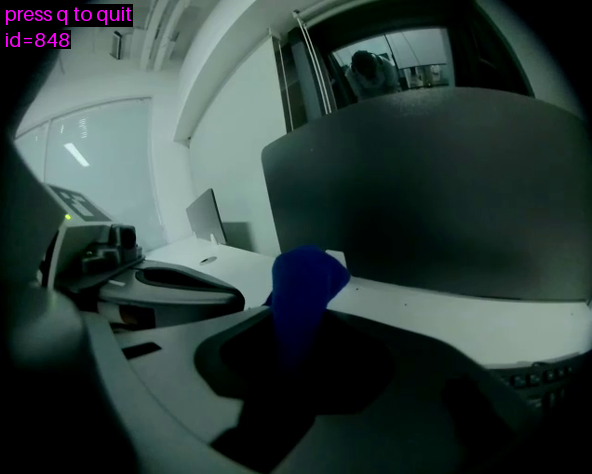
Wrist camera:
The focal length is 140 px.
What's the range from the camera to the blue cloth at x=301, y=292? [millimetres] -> 79 mm
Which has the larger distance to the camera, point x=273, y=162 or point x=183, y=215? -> point x=183, y=215
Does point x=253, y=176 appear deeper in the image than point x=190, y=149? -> no
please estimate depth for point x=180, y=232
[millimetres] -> 1159 mm
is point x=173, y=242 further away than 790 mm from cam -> yes
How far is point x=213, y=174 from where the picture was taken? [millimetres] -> 841 mm
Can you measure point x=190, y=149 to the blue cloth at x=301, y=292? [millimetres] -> 1728 mm
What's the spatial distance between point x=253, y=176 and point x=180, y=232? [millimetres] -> 1136 mm
